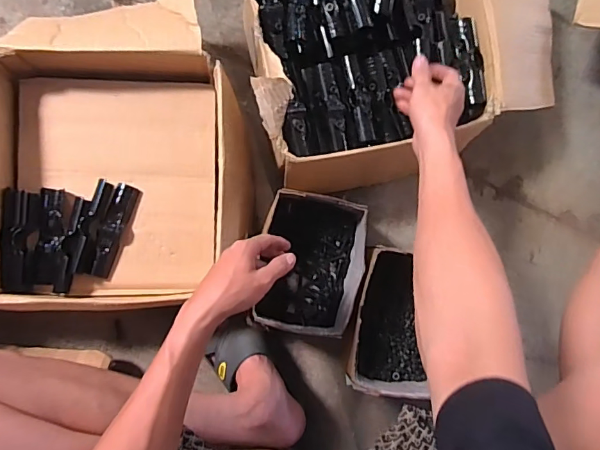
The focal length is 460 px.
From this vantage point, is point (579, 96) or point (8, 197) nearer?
point (8, 197)

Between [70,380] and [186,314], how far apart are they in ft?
0.44

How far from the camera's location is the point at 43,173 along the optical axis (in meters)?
0.62

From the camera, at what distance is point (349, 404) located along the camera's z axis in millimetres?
731

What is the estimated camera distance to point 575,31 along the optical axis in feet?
2.63

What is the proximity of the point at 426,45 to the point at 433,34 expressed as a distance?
0.075 ft

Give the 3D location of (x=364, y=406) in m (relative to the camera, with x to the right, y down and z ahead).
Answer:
(0.105, 0.295, 0.728)

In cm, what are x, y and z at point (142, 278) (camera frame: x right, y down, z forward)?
(-21.7, 7.5, 63.1)

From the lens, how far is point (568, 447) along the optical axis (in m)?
0.53

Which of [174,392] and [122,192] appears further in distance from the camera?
[122,192]

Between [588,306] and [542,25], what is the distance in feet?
1.38

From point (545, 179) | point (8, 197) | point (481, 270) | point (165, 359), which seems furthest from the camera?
point (545, 179)

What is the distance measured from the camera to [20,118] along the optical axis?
24.81 inches

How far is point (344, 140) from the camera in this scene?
2.185ft

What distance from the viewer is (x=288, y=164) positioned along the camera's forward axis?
0.63 metres

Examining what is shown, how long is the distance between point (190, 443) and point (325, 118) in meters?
0.46

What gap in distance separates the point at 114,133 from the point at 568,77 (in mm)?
761

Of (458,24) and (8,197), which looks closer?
(8,197)

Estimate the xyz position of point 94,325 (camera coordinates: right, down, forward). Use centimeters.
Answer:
(-31.3, 15.5, 69.7)

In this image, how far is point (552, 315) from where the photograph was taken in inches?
30.58

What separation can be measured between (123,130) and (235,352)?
0.35 metres

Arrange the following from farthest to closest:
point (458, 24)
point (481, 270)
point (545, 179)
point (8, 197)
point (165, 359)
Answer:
point (545, 179), point (458, 24), point (8, 197), point (165, 359), point (481, 270)

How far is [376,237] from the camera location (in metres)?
0.76
